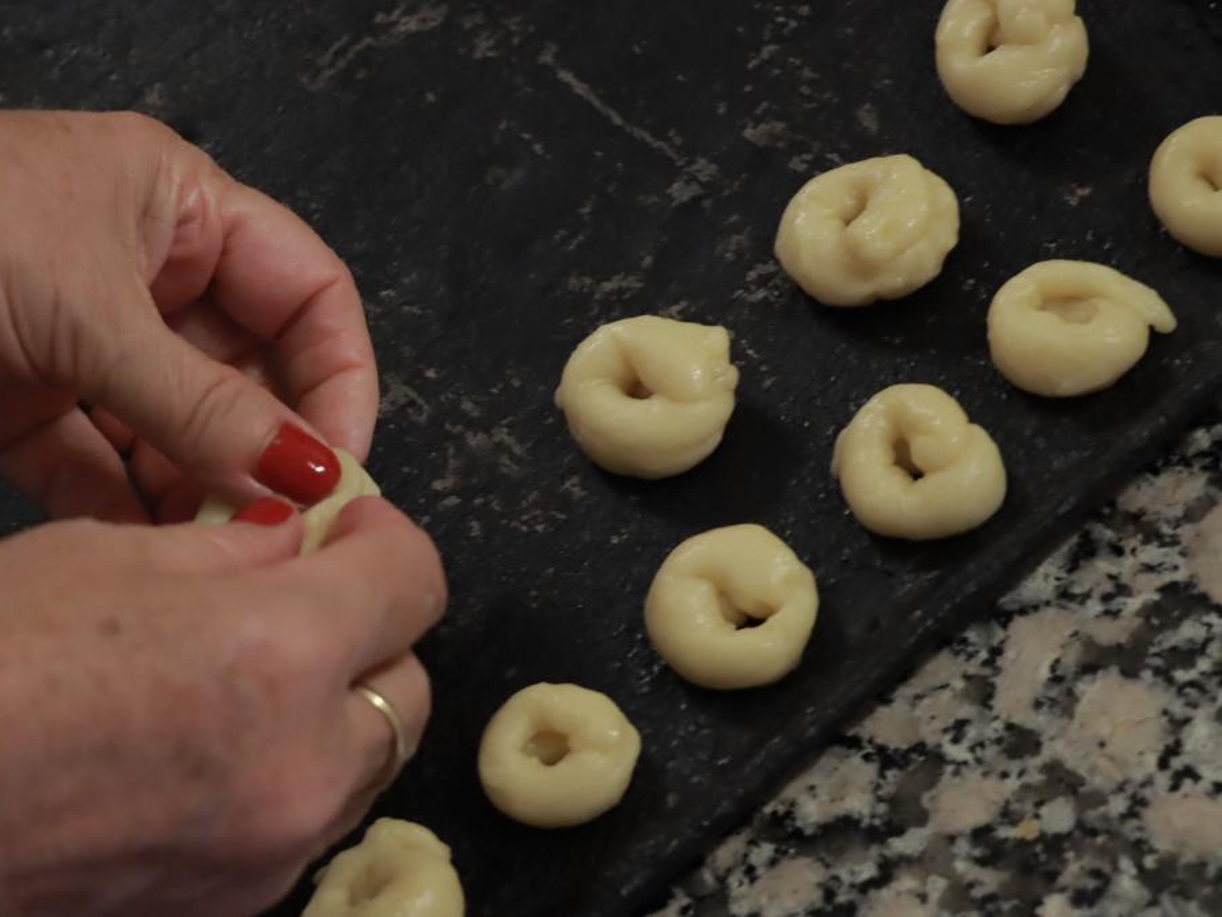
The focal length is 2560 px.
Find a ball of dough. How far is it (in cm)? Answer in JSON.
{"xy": [869, 230], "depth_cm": 57.3}
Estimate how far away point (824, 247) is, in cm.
57.8
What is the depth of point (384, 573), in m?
0.44
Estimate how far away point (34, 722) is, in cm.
40.4
